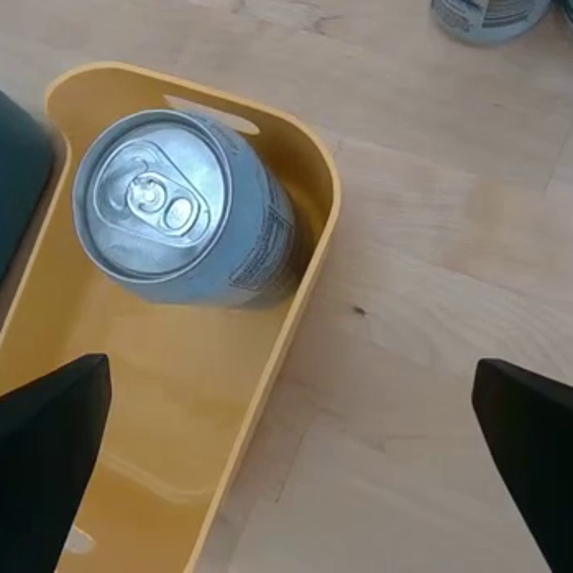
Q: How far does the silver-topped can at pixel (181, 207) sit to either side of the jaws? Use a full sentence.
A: For the fingers to line up with the silver-topped can at pixel (181, 207), the hand should shift 2.9 cm to the left.
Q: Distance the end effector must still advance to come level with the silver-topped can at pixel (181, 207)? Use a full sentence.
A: Moving straight along its axis, the tool tip reaches the level of the silver-topped can at pixel (181, 207) after 6.4 cm.
